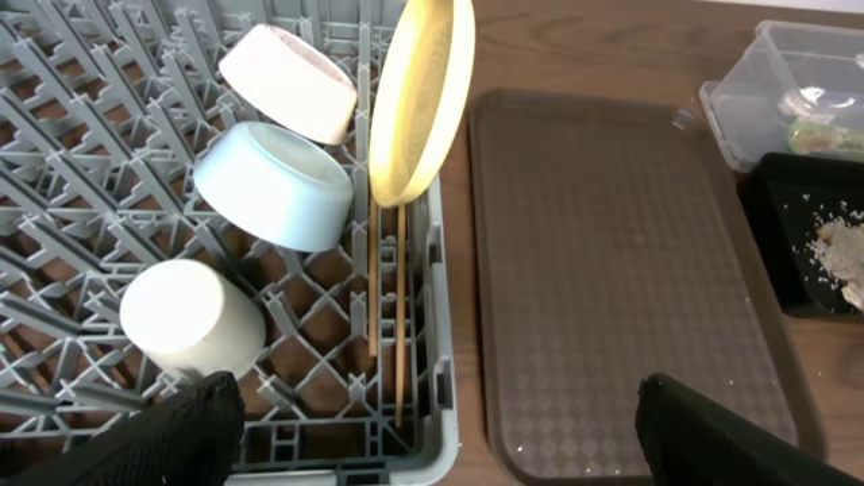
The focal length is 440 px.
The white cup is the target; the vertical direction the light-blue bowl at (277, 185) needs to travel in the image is down.
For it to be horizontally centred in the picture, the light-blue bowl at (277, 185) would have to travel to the right.
